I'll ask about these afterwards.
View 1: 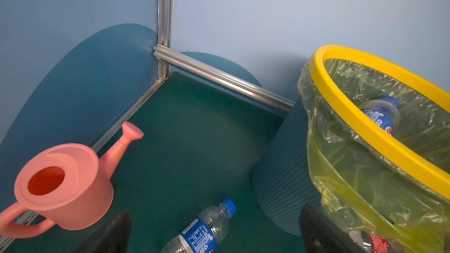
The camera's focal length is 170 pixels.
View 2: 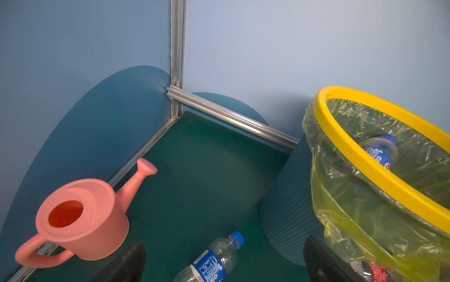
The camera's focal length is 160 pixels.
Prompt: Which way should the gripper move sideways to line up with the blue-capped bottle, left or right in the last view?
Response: Right

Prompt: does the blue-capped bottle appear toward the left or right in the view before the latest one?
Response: Right

